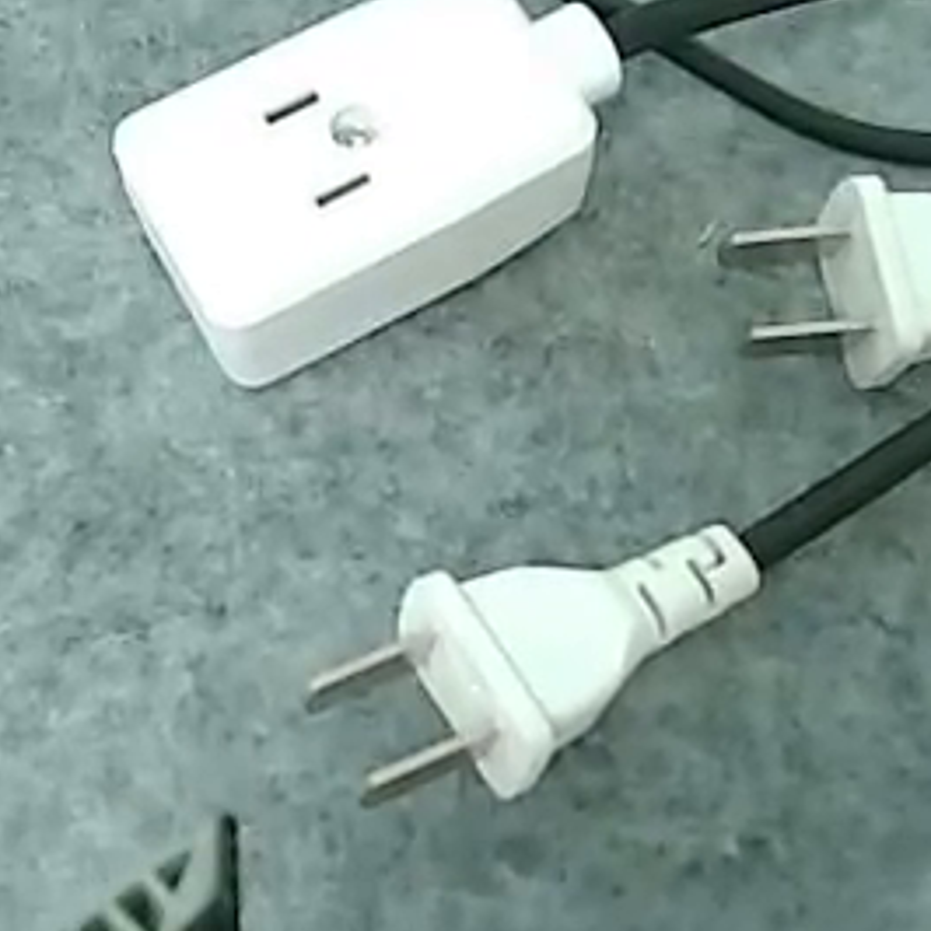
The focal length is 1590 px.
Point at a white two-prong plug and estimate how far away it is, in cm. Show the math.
Pixel: (523, 656)
Edge pixels: (477, 583), (596, 720)
Span in pixels = sqrt((596 - 477)^2 + (720 - 583)^2) = 181 px
Real span ≈ 1.7 cm
Distance = focal length * real span / span in pixels = 1590 * 1.7 / 181 = 14.9 cm
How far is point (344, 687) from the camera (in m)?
0.154
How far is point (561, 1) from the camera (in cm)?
17.8
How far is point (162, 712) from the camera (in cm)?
15.3
